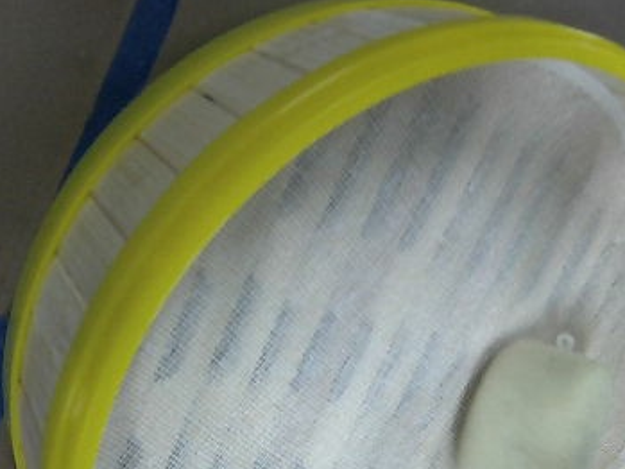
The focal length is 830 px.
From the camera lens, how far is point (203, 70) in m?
0.206

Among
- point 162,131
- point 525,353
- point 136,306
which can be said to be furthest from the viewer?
point 525,353

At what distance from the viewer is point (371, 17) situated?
211 millimetres

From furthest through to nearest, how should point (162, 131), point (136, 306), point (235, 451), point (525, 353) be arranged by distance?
point (525, 353) → point (235, 451) → point (162, 131) → point (136, 306)

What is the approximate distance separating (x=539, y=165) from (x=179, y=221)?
12.9 centimetres

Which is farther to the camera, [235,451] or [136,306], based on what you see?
[235,451]

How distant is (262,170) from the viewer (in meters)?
0.168

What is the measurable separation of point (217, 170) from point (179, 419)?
8.6 centimetres

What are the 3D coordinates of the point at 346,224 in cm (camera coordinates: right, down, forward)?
(0.9, -0.3, 22.5)

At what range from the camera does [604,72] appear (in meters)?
0.210

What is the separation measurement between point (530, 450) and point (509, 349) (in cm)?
3.7

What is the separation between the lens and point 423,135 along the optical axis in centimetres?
22.6

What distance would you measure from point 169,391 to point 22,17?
0.098 metres

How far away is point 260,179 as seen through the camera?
0.169m

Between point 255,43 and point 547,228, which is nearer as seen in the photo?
point 255,43

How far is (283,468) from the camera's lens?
0.248 meters

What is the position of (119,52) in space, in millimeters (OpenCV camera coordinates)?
(-48, -45, 211)

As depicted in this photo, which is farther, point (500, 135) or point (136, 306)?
point (500, 135)

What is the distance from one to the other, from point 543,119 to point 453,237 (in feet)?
0.141

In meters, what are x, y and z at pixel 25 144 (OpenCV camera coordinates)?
(-0.070, -0.022, 0.208)

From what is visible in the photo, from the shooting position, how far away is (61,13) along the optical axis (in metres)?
0.202

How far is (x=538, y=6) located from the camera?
0.265 metres

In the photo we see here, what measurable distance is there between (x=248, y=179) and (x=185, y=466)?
0.100 meters
